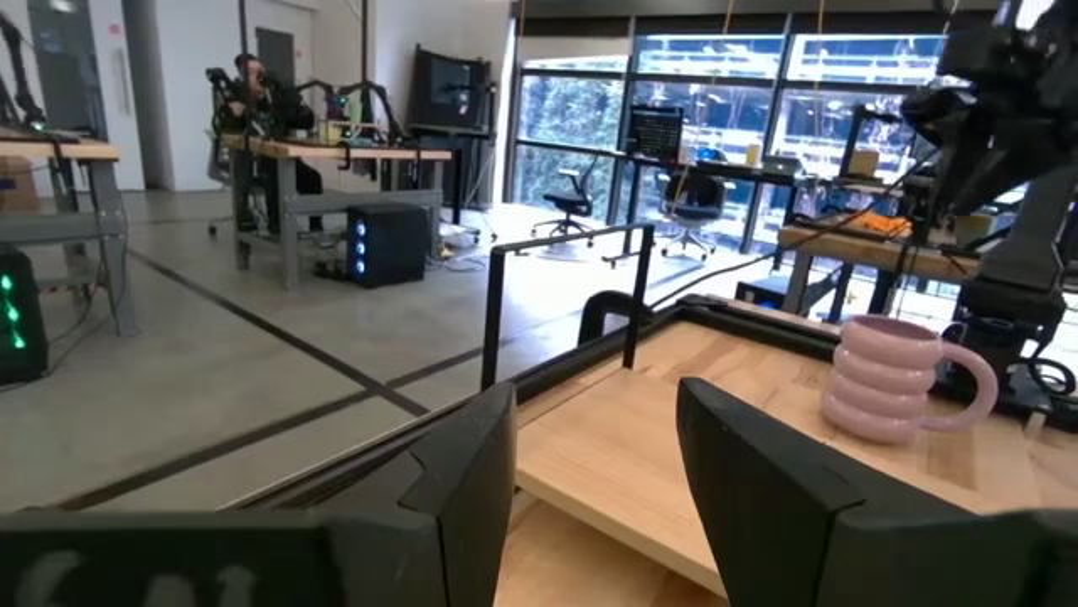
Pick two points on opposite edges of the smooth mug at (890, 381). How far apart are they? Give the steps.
Actual span ~ 15.3 cm
Edge pixels: (834, 366), (990, 409)
Span in the image = sqrt((990 - 834)**2 + (409 - 366)**2) = 162 px
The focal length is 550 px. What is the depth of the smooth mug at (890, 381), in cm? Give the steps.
Depth = focal length * actual span / span in the image = 550 * 15.3 / 162 = 51.9 cm
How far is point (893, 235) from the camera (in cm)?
177.2
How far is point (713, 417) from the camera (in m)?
0.087
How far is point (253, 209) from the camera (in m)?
3.030
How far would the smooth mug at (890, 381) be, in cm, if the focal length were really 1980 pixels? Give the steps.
Depth = focal length * actual span / span in the image = 1980 * 15.3 / 162 = 187.0 cm
